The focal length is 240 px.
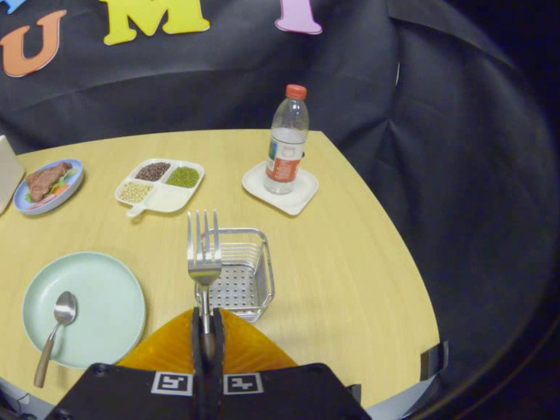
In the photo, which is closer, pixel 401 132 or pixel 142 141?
pixel 142 141

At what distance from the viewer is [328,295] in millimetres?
304

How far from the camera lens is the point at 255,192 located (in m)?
0.430

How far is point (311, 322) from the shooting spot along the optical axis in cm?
26.8

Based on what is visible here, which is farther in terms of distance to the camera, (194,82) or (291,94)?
(194,82)

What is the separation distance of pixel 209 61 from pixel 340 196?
600 millimetres

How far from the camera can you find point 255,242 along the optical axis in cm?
35.4

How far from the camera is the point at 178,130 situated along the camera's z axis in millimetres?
719

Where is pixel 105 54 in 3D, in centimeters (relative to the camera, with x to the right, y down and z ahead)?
(-49.1, -58.4, 41.7)

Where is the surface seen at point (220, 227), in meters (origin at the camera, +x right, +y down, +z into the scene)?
(-0.095, 0.032, 0.368)

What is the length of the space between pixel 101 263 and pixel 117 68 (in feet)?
2.305

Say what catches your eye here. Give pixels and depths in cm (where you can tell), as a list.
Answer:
- fork (204, 256)
- wire cutlery holder (246, 272)
- pale green plate (100, 292): 22.5 cm
- spoon (55, 333): 14.6 cm

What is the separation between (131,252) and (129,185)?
0.580ft

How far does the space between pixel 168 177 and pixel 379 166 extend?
2.678ft

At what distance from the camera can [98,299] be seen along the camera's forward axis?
0.217 meters

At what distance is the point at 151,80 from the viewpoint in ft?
1.819

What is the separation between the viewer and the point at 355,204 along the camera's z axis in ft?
1.538

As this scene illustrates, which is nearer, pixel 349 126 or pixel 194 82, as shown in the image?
pixel 194 82
